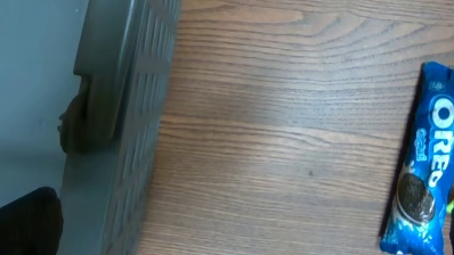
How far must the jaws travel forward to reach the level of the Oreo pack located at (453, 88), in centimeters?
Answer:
The Oreo pack located at (453, 88) is 25.3 centimeters ahead.
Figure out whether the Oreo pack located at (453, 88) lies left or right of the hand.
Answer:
Right!
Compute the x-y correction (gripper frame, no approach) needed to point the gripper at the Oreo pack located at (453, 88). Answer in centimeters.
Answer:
In the tool frame, pointing the fingers straight at the Oreo pack located at (453, 88) calls for a shift of 20.0 centimeters to the right and 9.7 centimeters down.
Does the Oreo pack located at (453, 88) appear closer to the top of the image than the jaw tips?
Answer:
Yes.
